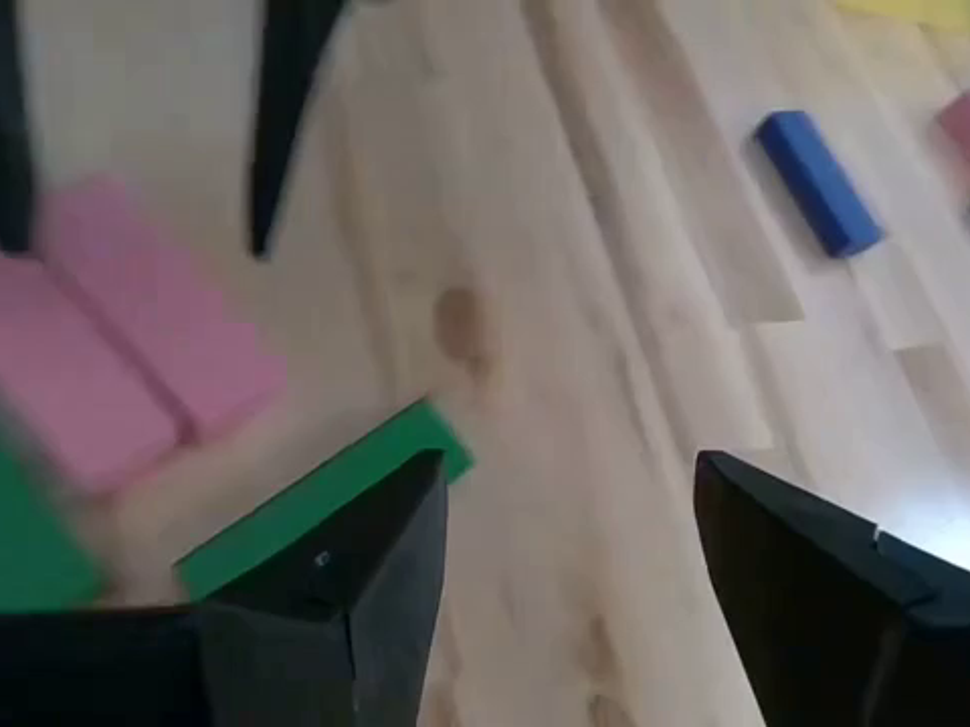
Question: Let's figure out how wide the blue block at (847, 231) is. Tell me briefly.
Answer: Probably around 2.5 cm.

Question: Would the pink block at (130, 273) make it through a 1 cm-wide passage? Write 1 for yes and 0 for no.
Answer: 0

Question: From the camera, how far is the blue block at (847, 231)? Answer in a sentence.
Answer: Its depth is about 28.9 cm.

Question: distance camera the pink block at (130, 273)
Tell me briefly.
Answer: Looks like 16.6 cm.

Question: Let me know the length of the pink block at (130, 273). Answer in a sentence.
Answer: It comes to about 7.6 cm.

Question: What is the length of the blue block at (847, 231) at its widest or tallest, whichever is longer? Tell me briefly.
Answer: About 7.7 cm.

